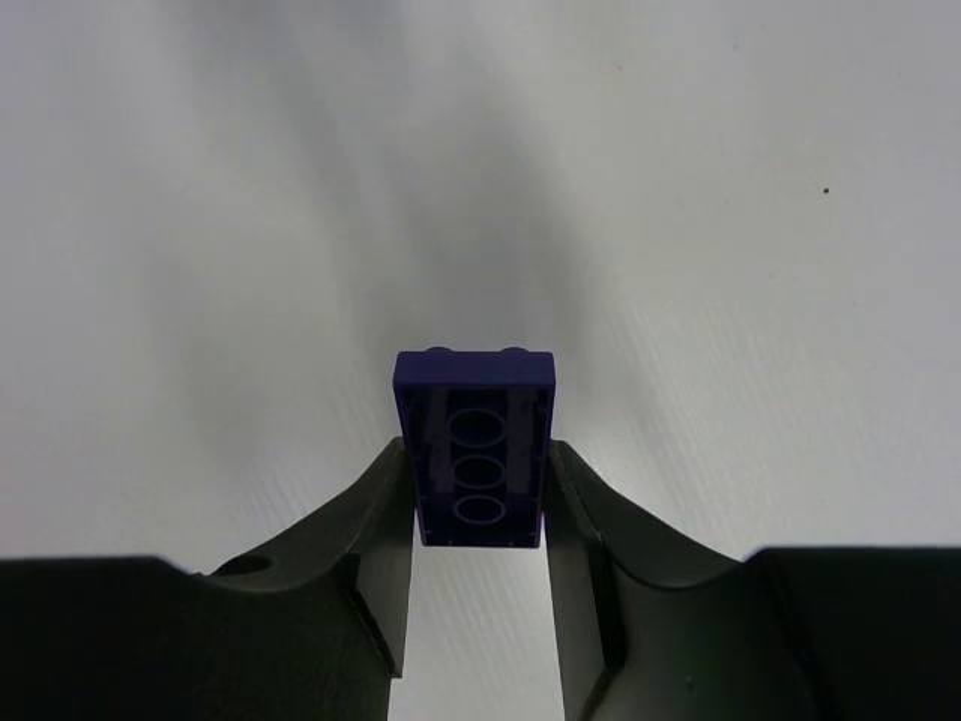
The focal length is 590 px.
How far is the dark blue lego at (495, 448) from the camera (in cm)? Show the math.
True size: about 3.0 cm
Opposite edges: (407, 448), (547, 448)
Size in the image = 547 - 407 = 140 px
Distance from the camera = focal length * true size / size in the image = 590 * 3.0 / 140 = 12.6 cm
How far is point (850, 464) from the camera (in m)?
0.26
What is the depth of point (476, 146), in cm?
25.2
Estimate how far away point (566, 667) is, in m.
0.11
